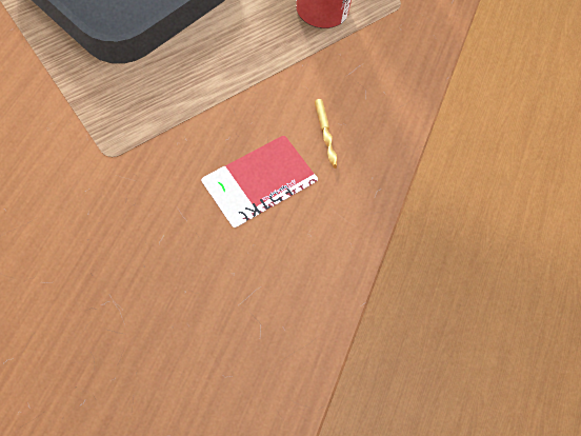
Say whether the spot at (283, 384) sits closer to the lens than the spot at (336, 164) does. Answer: yes
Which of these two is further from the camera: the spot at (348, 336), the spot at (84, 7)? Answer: the spot at (84, 7)
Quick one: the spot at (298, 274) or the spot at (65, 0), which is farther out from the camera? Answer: the spot at (65, 0)
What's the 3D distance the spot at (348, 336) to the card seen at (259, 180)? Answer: about 15.2 centimeters
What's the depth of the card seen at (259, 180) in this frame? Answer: about 51.5 centimeters
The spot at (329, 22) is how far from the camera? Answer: about 58.1 centimeters
